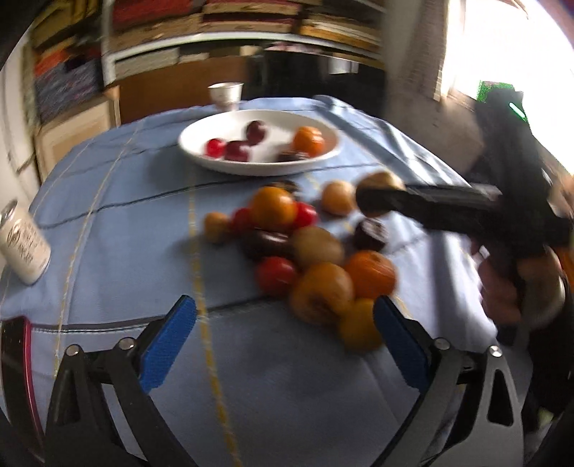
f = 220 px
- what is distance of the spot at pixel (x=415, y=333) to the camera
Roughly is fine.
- 0.07 meters
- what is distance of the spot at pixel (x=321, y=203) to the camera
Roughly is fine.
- 0.25 meters
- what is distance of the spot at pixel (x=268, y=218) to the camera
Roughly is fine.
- 0.18 meters
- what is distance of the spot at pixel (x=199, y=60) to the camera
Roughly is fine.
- 0.89 meters
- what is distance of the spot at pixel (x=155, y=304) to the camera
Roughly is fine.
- 0.15 meters
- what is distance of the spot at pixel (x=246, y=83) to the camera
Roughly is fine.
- 1.09 meters
